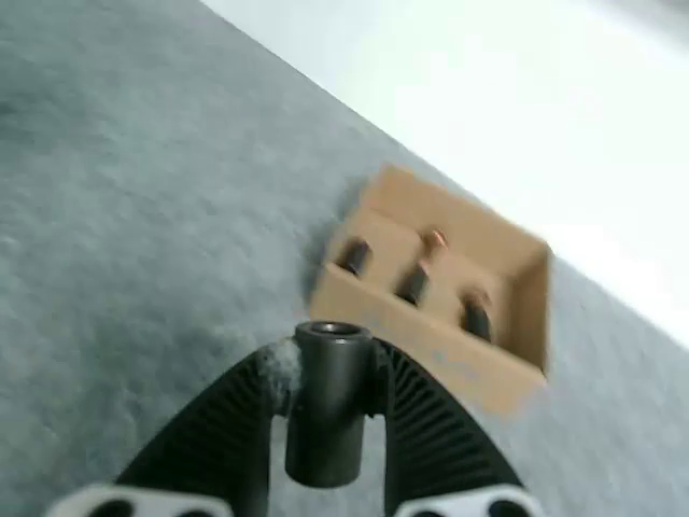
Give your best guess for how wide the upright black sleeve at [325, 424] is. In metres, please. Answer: roughly 0.016 metres
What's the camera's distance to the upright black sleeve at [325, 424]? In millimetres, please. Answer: It's about 109 millimetres away.
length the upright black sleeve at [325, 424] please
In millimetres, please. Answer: I'd put the upright black sleeve at [325, 424] at 38 millimetres.
